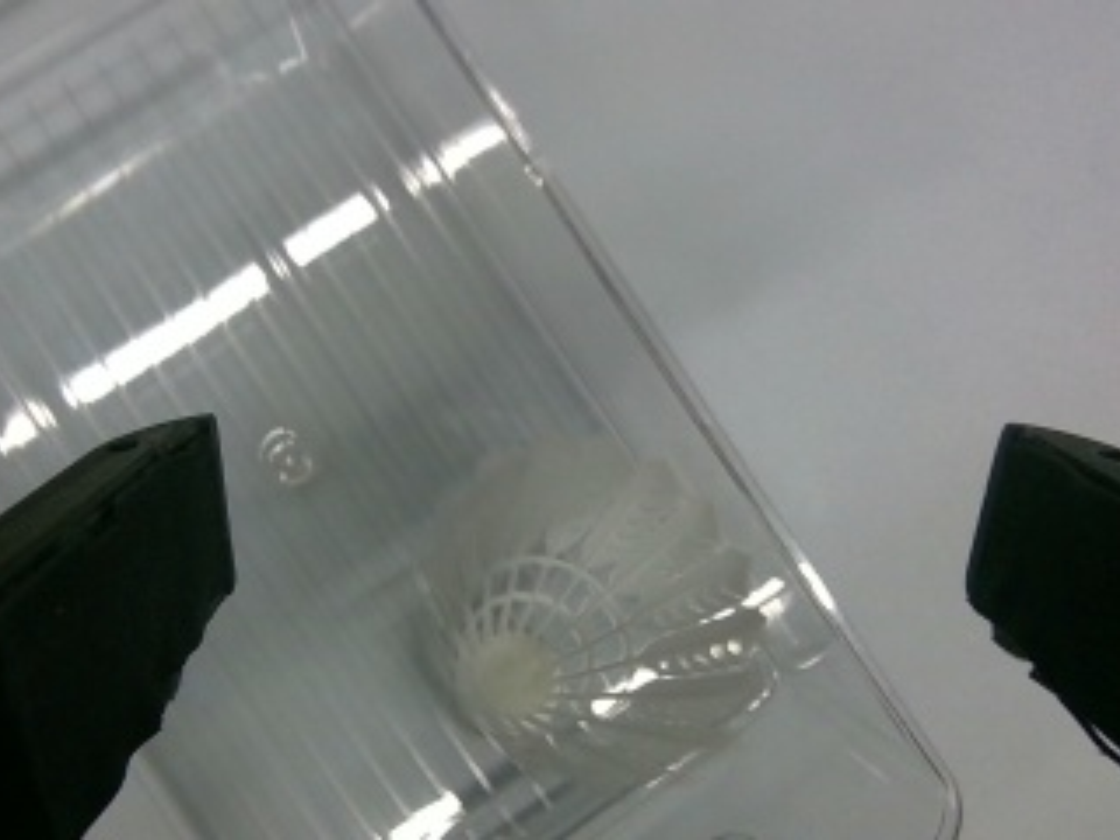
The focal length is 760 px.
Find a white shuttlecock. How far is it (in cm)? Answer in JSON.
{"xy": [603, 663], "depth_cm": 20.1}
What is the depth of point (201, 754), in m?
0.194
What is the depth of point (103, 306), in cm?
19.4
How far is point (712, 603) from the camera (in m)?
0.204
